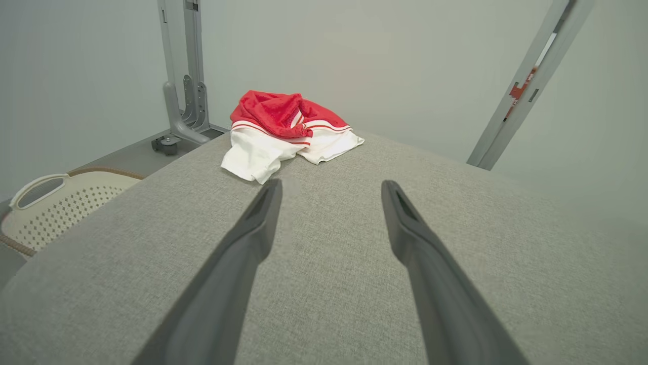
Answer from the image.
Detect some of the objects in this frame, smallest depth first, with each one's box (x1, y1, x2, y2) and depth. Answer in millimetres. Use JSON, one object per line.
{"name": "red and white garment", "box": [221, 91, 364, 184], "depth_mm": 358}
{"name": "grey metal rolling frame", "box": [151, 0, 227, 155], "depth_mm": 920}

